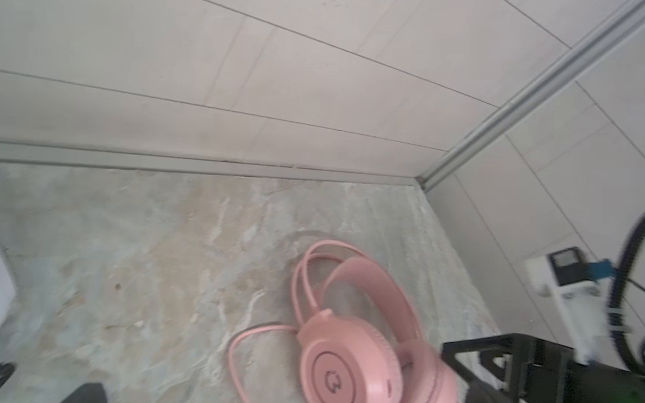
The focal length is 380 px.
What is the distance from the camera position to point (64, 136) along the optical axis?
39.6 cm

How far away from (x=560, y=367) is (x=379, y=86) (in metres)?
0.37

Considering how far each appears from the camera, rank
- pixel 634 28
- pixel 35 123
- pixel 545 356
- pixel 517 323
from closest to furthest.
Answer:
pixel 545 356
pixel 35 123
pixel 634 28
pixel 517 323

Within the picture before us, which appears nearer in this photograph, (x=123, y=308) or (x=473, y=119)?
(x=123, y=308)

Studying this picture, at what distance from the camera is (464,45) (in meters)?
0.55

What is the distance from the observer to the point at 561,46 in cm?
64.3

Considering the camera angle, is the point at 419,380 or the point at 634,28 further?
the point at 634,28

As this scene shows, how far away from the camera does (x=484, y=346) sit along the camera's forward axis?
35.7cm

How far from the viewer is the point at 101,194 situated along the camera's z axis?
383 mm

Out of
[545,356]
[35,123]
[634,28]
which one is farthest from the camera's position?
[634,28]

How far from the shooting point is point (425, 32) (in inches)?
19.45

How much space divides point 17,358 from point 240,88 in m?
0.33

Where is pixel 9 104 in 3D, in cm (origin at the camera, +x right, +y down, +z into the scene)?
(-30.9, -9.0, 33.8)

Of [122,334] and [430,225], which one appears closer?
[122,334]

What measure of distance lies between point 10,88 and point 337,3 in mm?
336

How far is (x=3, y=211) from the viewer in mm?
319

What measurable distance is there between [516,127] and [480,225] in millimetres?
190

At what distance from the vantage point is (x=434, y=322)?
0.60 m

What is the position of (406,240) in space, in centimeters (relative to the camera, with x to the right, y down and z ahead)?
(14.0, 6.3, 67.4)

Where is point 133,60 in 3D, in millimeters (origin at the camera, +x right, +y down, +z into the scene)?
(-193, -133, 359)

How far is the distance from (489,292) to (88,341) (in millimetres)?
707

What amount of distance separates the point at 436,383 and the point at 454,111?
0.45m

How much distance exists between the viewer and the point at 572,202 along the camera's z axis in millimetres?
686
